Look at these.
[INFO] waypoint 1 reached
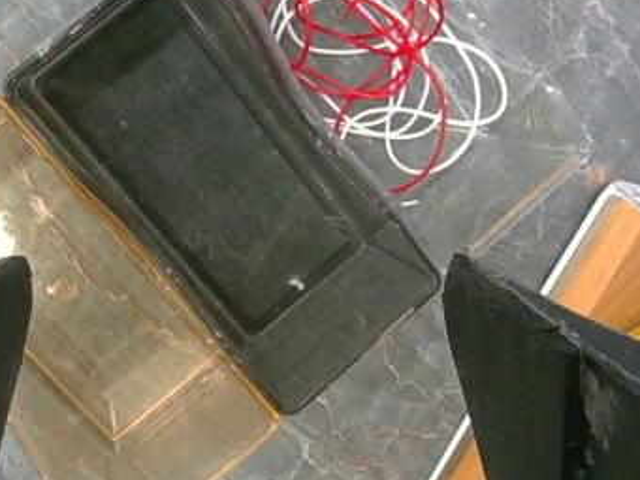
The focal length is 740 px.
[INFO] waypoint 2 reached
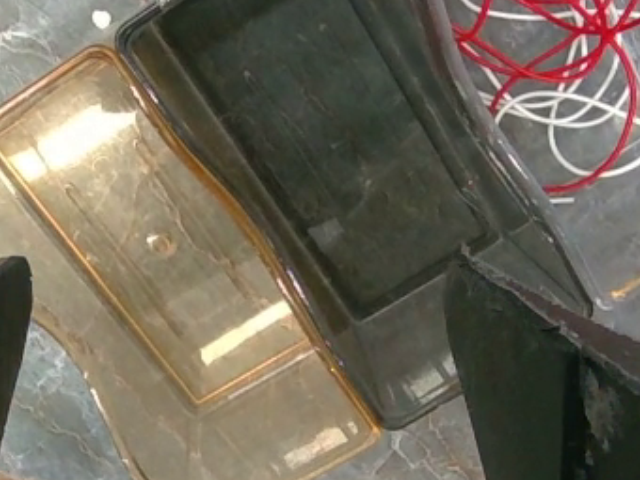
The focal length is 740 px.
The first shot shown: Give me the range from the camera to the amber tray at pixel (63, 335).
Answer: 317 millimetres
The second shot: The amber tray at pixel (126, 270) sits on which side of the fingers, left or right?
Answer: left
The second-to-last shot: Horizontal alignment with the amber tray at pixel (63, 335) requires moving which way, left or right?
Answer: left
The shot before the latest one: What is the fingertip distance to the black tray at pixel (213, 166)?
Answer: 173 millimetres
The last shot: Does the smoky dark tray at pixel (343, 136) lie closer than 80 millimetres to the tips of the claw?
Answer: no
